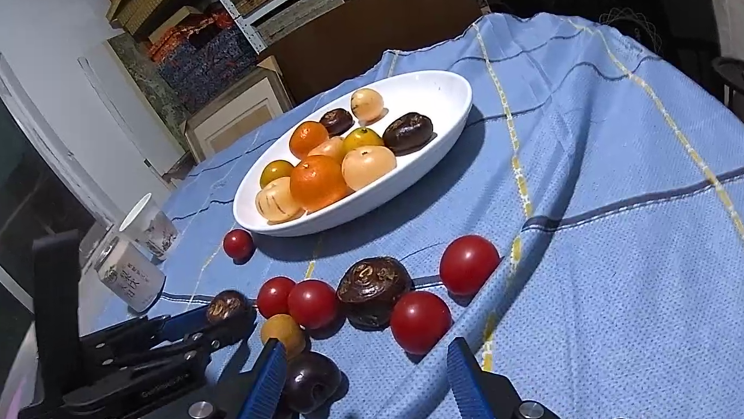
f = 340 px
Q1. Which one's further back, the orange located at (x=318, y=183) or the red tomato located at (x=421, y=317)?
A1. The orange

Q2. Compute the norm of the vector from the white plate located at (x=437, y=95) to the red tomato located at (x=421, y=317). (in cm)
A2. 27 cm

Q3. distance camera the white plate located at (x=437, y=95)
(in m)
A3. 0.32 m

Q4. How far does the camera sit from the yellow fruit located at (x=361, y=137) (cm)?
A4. 26 cm

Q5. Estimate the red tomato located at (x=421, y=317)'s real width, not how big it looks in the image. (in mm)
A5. 25 mm

